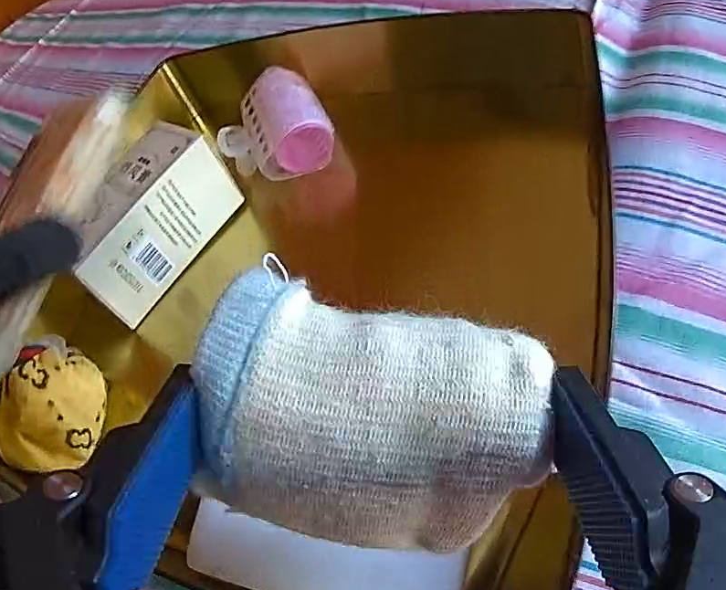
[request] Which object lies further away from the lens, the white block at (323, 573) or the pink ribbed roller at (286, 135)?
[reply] The pink ribbed roller
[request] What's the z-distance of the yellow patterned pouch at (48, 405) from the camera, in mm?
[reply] About 218 mm
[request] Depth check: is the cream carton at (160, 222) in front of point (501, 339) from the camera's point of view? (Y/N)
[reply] N
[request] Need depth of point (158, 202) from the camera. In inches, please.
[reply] About 10.5 in
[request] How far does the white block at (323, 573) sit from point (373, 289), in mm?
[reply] About 132 mm
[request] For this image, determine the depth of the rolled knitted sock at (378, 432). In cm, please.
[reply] About 10.0 cm
